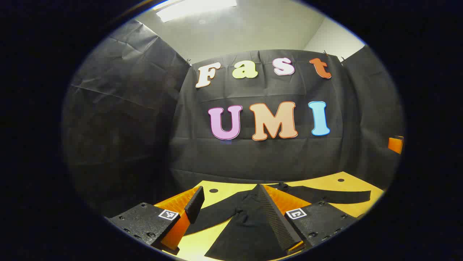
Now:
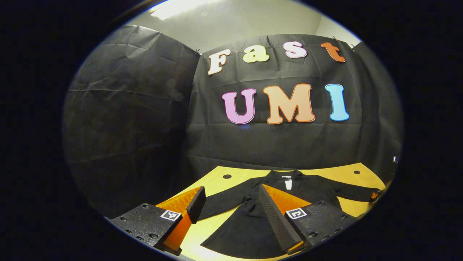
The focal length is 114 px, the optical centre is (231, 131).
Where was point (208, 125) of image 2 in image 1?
[192, 139]
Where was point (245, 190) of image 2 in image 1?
[235, 203]
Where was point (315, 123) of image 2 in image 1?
[298, 139]
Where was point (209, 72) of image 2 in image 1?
[197, 85]
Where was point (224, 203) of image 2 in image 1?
[215, 217]
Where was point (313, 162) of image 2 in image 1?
[296, 175]
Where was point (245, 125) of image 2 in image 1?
[230, 141]
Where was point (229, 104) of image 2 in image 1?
[215, 119]
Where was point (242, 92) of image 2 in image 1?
[229, 109]
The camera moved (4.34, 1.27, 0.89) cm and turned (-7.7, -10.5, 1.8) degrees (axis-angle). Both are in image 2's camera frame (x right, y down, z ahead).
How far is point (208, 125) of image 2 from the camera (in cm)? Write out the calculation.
Match in image 1: (192, 139)
Lens distortion: small
With the camera's turn undone = (192, 139) rotated by (7.7, 10.5, -1.8) degrees = (214, 124)
Disparity in x = 214 − 208 = 6 px, too small to triangulate
Estimated depth ≈ 101.4 cm
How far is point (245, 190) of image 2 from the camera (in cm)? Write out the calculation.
Match in image 1: (235, 203)
Lens distortion: too large to triangulate
Estimated depth ≈ 43.0 cm
